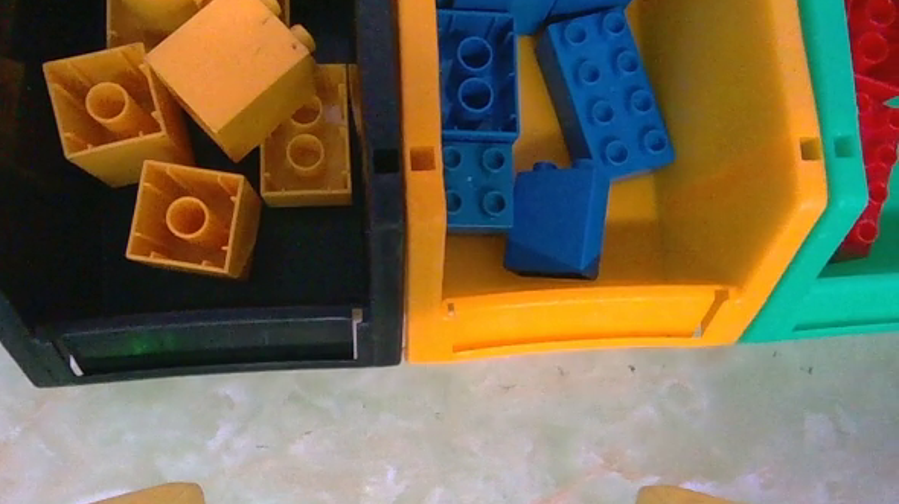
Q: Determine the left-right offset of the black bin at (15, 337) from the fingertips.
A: 11.9 cm to the left
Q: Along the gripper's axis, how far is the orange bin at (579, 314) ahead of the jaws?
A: roughly 10.2 cm
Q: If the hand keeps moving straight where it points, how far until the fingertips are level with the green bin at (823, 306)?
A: roughly 11.3 cm
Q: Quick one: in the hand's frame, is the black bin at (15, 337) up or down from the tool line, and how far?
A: 2.5 cm down
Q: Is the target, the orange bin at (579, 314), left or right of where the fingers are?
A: right
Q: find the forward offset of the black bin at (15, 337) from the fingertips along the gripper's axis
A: roughly 7.5 cm
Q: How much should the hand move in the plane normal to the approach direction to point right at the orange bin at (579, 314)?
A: 5.3 cm to the right, 3.2 cm down
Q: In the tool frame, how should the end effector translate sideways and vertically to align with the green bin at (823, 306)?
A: 14.1 cm to the right, 3.4 cm down
